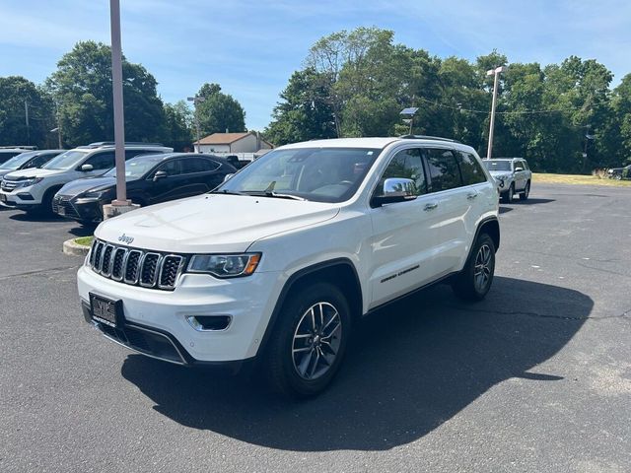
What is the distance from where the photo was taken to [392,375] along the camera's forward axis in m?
4.07

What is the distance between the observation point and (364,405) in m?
3.60

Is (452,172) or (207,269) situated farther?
(452,172)

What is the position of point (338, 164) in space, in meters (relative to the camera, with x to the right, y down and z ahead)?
(0.20, -0.64, 4.54)

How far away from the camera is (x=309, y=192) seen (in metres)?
4.29

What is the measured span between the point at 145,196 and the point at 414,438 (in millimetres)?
8593

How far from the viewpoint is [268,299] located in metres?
3.21

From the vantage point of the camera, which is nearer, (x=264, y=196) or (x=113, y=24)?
(x=264, y=196)

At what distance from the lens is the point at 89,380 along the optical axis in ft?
12.9

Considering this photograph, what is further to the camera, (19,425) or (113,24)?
(113,24)

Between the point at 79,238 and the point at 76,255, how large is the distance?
63 cm

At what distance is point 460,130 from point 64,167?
52148 mm

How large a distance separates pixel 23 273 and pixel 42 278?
1.65 ft

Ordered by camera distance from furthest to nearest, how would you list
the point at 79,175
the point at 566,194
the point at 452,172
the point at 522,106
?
the point at 522,106
the point at 566,194
the point at 79,175
the point at 452,172

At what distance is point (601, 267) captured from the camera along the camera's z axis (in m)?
8.16

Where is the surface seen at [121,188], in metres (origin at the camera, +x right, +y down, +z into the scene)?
(-3.22, -0.80, 8.56)

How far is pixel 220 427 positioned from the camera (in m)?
3.32

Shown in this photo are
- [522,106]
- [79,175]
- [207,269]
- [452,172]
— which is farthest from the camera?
[522,106]

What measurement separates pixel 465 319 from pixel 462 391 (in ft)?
5.68

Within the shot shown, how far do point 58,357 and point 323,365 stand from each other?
231 cm

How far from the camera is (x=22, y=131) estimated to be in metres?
61.6

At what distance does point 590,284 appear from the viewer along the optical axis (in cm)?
707

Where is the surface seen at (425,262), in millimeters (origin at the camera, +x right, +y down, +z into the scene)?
(1026, 244, 4805)
